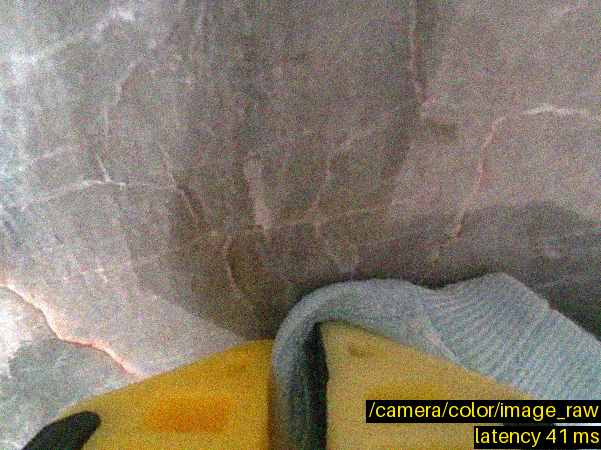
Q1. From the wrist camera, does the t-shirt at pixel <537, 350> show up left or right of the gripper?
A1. Right, as far as I can tell.

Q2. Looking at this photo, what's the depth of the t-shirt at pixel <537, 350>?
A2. It's about 8.6 cm away.

